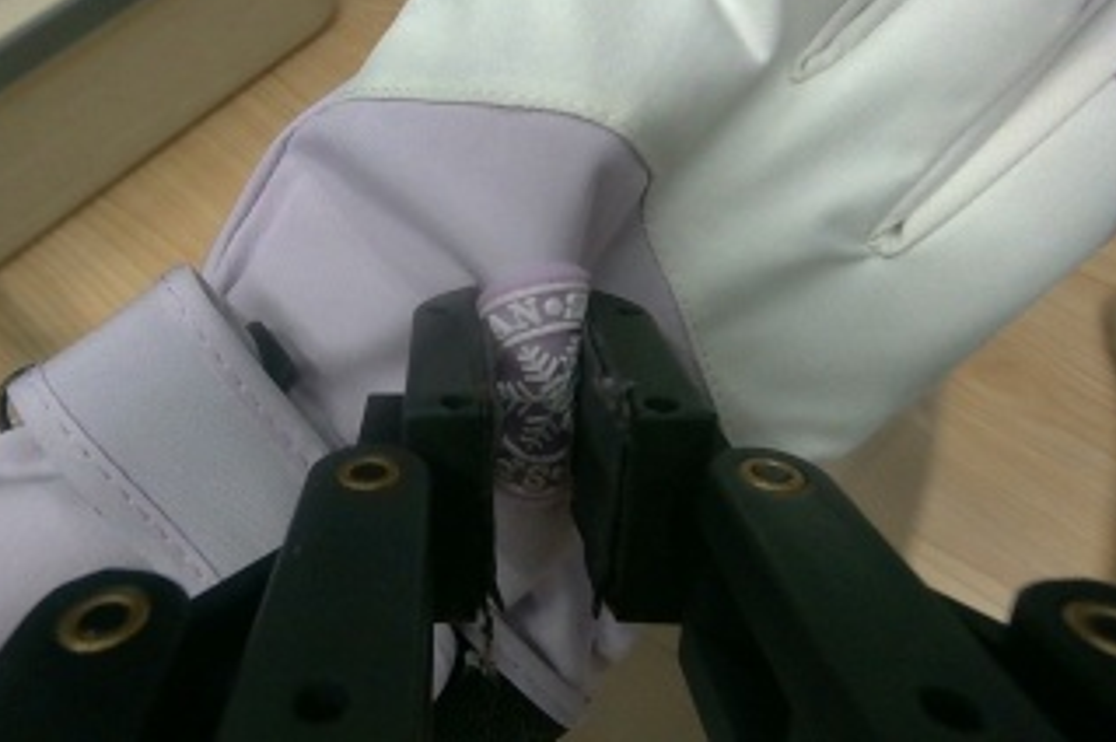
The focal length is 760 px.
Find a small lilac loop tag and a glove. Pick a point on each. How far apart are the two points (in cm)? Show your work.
Small lilac loop tag: at (530, 309), depth ≈ 9.8 cm
Glove: at (788, 120), depth ≈ 12.2 cm
Difference across the image ≈ 5.4 cm
Depth difference = 12.2 − 9.8 = 2.4 cm
Total distance = √(difference across the image² + depth difference²) = √(5.4² + 2.4²) = 5.9 cm
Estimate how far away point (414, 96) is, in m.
0.12
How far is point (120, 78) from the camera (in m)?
0.31
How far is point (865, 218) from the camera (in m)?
0.13
